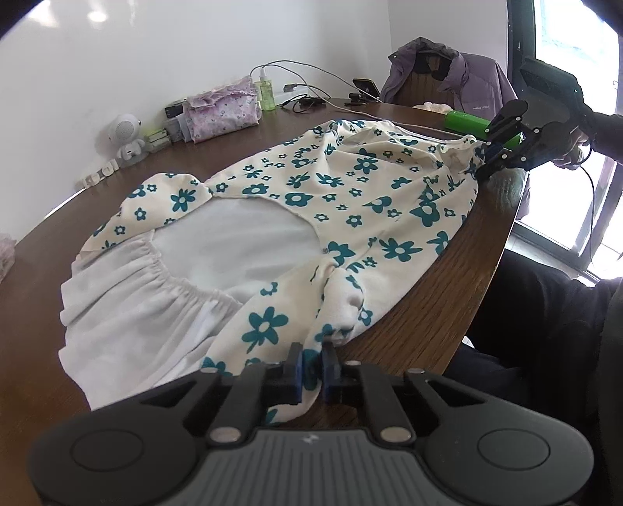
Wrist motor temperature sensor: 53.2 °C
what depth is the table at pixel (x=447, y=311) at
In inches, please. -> 7.5
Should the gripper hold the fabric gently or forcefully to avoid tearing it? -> Gently
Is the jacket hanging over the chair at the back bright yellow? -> No, the jacket over the chair is a pale purple.
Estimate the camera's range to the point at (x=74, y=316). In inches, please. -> 8.3
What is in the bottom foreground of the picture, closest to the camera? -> A black two-jawed gripper
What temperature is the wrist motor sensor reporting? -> The wrist motor sensor is reporting 53.2 °C.
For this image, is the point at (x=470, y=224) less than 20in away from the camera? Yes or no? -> yes
